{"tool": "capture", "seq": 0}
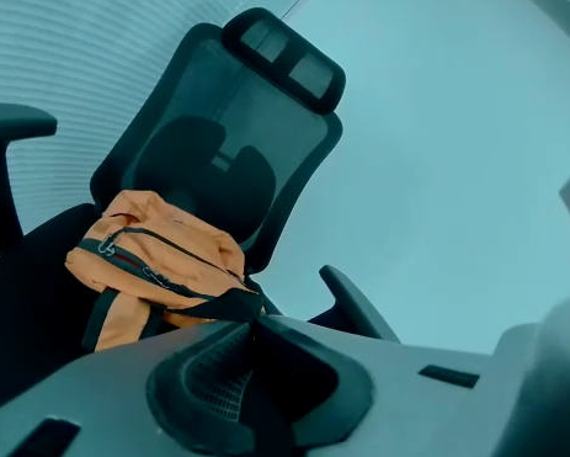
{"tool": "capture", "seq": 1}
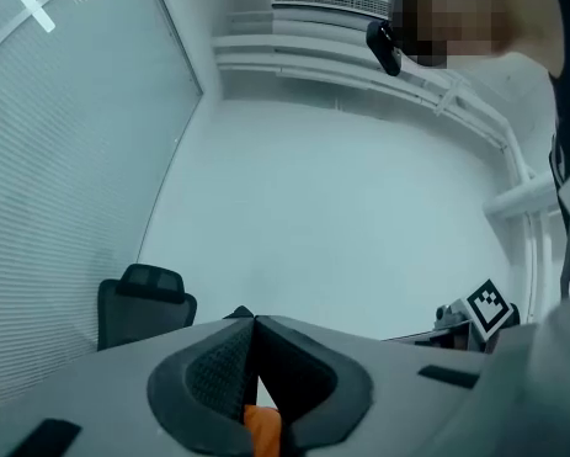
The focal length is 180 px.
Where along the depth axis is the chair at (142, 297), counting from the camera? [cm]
75.4
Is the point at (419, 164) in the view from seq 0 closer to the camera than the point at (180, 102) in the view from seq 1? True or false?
True
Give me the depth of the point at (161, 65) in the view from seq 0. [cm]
34.9
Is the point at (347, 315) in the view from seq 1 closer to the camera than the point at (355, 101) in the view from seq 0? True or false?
False
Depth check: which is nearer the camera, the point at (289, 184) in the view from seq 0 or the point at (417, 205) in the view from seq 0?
point at (289, 184) in the view from seq 0
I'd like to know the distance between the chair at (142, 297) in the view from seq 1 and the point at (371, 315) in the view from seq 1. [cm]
138.8
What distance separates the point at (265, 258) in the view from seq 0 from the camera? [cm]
49.3
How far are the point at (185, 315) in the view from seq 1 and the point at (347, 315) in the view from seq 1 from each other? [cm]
99.8
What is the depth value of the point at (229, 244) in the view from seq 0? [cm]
43.5
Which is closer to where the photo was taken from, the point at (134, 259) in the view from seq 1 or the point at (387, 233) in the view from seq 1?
point at (134, 259) in the view from seq 1
